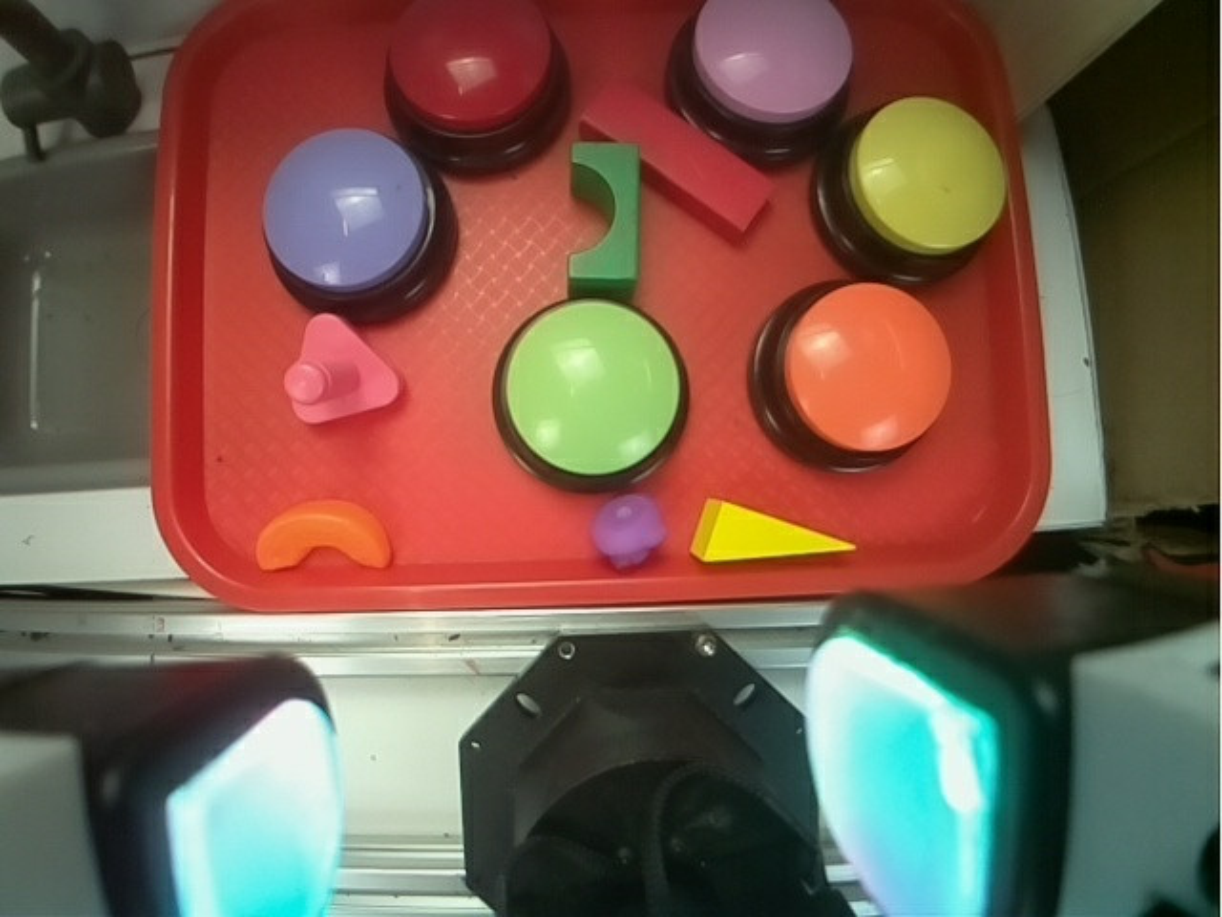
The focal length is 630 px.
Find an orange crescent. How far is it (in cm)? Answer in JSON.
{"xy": [327, 541], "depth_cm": 27.1}
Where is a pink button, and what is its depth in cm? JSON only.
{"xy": [774, 58], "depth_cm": 26.6}
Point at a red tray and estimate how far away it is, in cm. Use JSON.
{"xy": [212, 554], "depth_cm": 27.3}
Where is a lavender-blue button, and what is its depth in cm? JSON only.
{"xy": [348, 213], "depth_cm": 25.6}
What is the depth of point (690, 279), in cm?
29.4
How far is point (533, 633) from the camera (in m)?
0.279
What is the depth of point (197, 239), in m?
0.285
